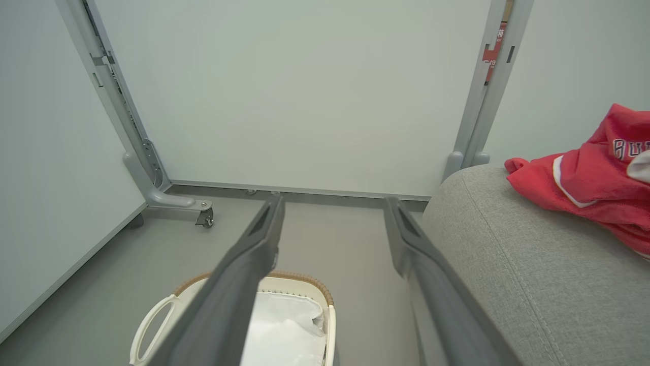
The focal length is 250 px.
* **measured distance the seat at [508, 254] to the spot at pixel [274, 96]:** 0.611 m
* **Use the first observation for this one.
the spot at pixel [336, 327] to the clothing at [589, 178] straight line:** 0.487 m
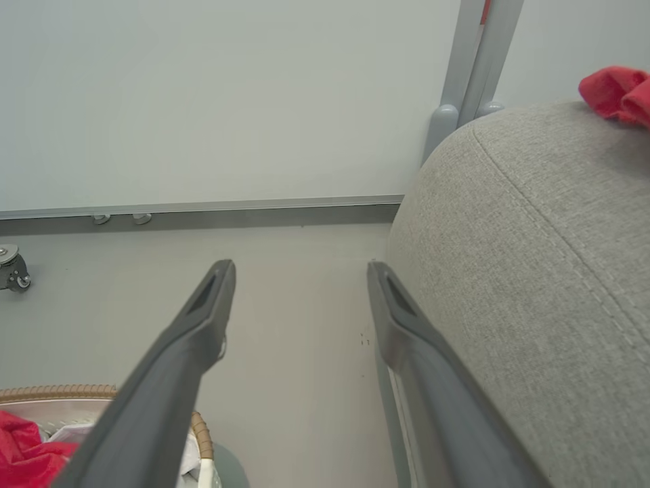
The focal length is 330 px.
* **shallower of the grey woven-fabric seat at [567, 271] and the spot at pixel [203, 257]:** the grey woven-fabric seat at [567, 271]
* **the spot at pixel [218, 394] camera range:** 0.416 m
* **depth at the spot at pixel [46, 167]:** 0.523 m
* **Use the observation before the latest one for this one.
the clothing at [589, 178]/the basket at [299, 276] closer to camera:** the clothing
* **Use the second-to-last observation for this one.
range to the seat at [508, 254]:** 0.278 m
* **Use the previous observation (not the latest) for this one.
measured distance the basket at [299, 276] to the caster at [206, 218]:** 0.449 m
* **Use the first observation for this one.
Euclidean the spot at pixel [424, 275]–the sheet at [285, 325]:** 0.499 m
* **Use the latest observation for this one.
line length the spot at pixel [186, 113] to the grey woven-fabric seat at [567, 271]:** 0.503 m
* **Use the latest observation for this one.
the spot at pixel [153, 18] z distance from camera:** 0.400 m
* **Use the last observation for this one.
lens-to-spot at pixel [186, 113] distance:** 0.485 m
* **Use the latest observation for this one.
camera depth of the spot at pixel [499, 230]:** 0.190 m
